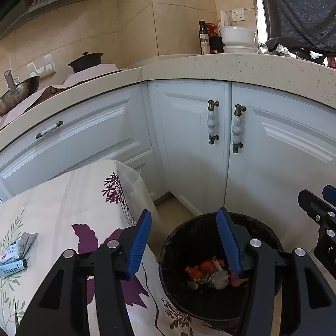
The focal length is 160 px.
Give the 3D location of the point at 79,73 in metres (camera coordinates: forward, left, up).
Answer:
(0.550, 0.415, 0.432)

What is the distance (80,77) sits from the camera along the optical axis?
1.716 ft

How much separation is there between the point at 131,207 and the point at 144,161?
16.27 inches

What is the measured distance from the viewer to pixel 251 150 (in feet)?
1.084

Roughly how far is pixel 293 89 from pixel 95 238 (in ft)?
1.148

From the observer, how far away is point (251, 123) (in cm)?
29.8

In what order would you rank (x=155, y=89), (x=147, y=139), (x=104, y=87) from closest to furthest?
(x=104, y=87) → (x=155, y=89) → (x=147, y=139)

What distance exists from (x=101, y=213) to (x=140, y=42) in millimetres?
875

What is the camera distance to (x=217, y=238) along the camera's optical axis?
0.383 meters

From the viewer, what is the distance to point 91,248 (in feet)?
0.503

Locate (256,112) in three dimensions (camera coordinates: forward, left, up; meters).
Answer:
(0.277, -0.179, 0.118)

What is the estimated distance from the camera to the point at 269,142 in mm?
280

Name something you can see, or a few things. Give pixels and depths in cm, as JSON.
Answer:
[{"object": "cloth-covered table", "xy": [60, 204], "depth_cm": 22.7}, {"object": "trash bin", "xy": [173, 248], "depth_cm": 33.5}, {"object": "white cabinet doors", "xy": [271, 165], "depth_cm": 29.5}]

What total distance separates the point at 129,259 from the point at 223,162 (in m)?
0.406

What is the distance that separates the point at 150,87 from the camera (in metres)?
0.576

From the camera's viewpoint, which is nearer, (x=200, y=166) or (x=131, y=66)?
(x=200, y=166)

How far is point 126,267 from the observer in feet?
0.214

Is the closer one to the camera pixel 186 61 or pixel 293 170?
pixel 293 170
